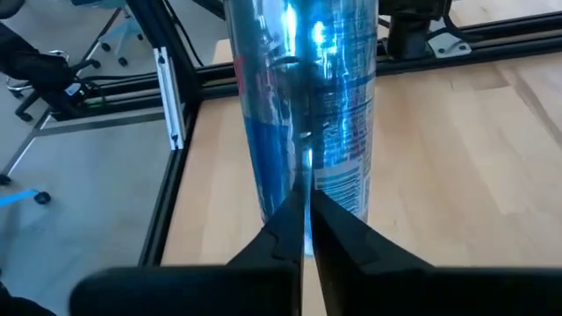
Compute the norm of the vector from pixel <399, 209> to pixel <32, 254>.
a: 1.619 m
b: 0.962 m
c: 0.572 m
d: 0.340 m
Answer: a
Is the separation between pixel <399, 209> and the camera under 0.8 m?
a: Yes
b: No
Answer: a
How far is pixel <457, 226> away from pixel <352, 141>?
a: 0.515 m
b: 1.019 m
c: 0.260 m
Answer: c
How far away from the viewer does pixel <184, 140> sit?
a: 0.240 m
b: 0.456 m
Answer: b
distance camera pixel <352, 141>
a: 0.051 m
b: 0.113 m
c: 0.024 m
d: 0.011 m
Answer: b
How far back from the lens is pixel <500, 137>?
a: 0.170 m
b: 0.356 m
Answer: b
